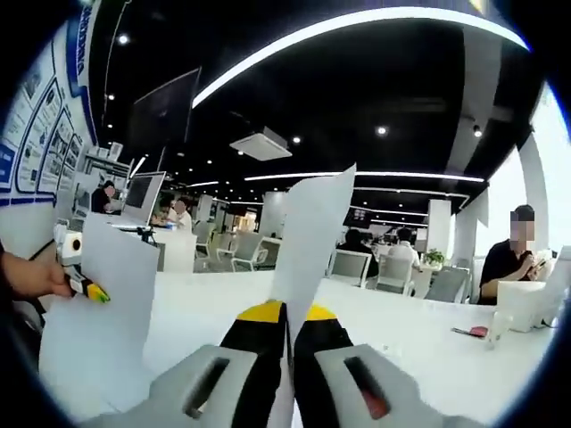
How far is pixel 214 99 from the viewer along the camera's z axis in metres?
2.515

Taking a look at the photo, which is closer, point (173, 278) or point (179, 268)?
point (173, 278)

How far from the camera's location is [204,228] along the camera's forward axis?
280.6cm

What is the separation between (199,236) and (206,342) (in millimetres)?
2677

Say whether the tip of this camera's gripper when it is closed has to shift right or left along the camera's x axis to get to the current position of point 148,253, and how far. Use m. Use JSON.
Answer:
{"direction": "left", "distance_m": 0.226}

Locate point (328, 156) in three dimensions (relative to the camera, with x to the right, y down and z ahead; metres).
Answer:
(0.959, -1.341, 3.980)

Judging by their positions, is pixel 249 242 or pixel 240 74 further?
pixel 249 242

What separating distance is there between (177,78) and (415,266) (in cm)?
300.3

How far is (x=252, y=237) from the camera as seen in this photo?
2.601m

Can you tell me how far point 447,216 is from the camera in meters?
3.981

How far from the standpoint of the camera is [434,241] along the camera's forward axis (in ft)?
13.480

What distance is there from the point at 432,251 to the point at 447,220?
2.444 metres

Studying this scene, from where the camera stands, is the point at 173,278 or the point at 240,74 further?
the point at 240,74

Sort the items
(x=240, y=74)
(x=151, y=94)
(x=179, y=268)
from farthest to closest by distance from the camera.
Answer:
(x=179, y=268)
(x=240, y=74)
(x=151, y=94)

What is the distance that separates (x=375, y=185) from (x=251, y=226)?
3.801 m

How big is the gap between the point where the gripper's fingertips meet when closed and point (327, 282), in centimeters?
91.9

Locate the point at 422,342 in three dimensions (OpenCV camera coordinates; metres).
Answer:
(0.348, 0.323, 0.298)

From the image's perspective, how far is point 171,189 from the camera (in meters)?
5.545

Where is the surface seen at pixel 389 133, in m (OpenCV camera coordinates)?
(1.803, -1.448, 2.678)

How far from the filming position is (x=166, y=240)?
174.1cm

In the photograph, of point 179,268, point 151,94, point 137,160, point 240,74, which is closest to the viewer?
point 151,94

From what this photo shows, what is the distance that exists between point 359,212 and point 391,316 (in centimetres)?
262.2

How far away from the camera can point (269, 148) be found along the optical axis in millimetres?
3354

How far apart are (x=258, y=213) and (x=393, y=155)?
13.163ft

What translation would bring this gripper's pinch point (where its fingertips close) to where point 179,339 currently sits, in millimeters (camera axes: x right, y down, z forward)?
(-209, 174, 125)

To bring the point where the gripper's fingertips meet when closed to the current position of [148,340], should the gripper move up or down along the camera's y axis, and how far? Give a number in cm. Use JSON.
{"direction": "down", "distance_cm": 16.3}

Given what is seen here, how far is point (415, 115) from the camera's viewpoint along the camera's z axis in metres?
2.045
